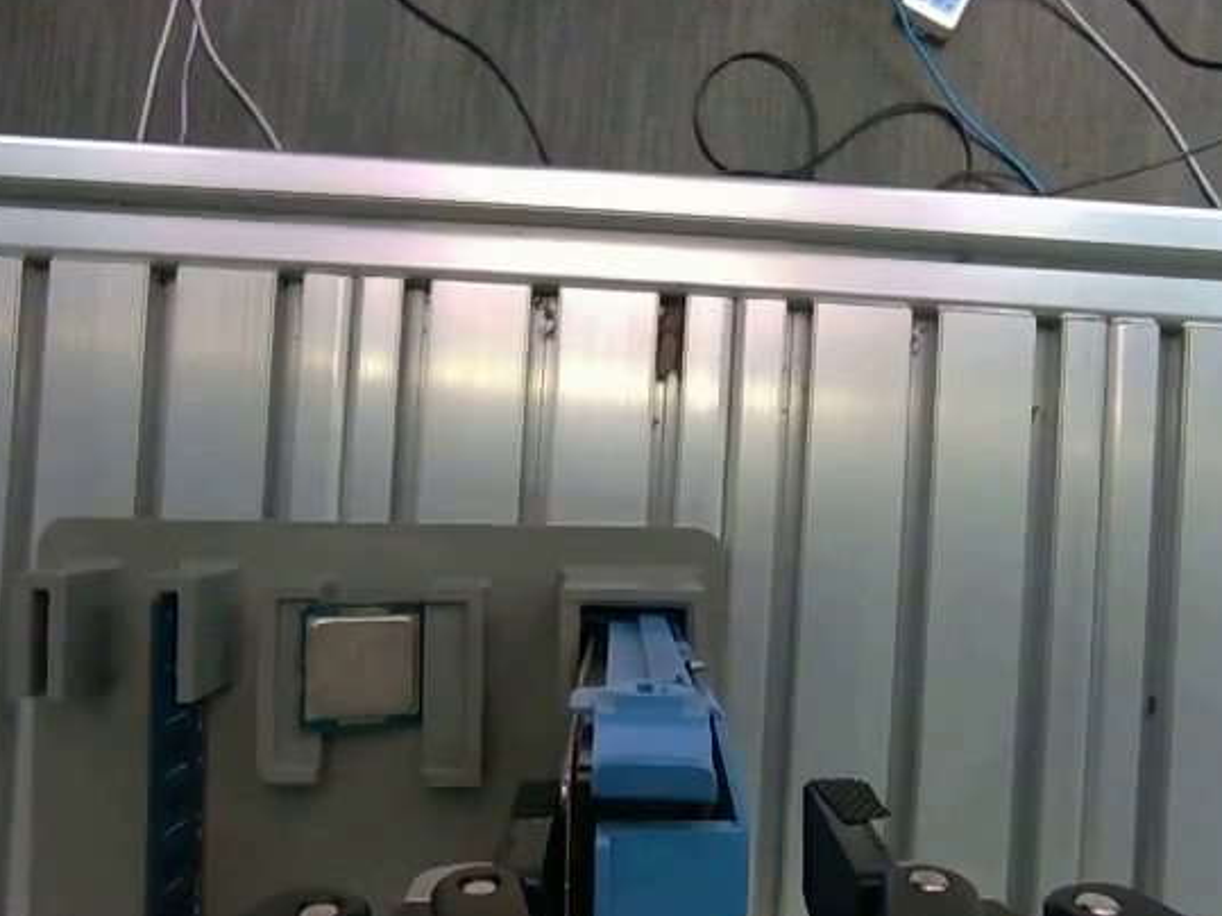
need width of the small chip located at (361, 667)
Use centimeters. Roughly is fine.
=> 3 cm.
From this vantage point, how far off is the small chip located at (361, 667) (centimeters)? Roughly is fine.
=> 26 cm.
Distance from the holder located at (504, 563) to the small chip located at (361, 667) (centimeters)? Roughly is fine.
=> 5 cm.
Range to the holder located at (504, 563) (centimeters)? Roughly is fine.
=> 27 cm.
